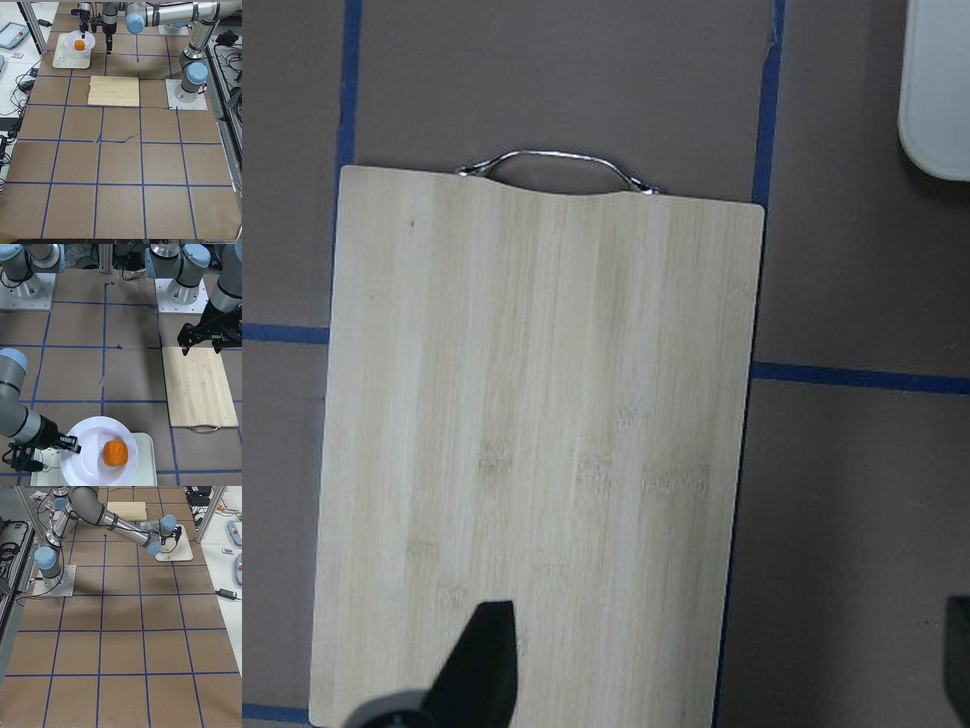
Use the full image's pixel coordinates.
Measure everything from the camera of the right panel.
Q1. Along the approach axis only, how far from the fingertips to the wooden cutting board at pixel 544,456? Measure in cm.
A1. Around 24.5 centimeters

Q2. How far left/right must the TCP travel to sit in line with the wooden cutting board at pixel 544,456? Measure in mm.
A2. Left: 85 millimeters

